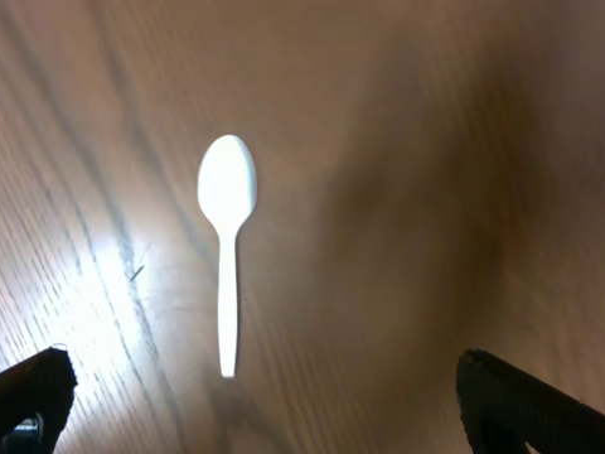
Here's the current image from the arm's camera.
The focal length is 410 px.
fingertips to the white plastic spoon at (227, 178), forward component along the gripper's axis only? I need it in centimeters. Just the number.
19.7
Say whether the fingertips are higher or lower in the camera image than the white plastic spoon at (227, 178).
lower
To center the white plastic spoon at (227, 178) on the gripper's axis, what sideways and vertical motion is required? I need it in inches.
0.9 to the left and 0.8 down
